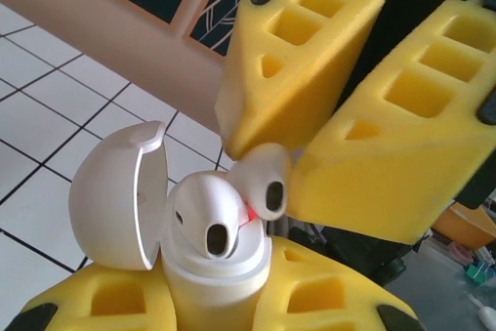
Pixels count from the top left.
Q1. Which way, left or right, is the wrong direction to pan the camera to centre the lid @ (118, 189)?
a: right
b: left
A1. a

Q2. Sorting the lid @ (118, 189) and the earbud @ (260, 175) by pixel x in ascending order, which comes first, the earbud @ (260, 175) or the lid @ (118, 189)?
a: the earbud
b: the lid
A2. b

